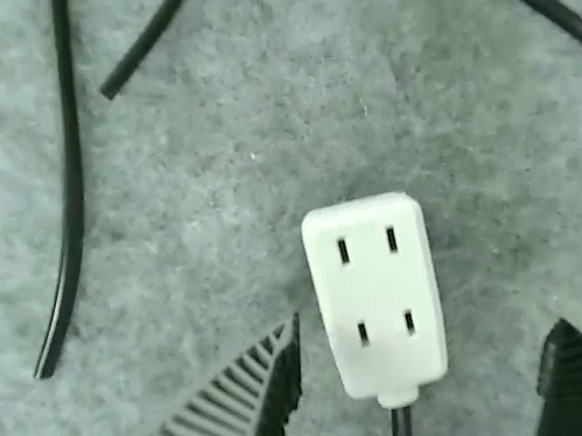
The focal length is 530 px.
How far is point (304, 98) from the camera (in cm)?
13.2
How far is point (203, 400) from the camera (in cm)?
9.2
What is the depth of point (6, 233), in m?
0.130
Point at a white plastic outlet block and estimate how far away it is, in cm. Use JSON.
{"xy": [374, 290], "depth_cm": 12.1}
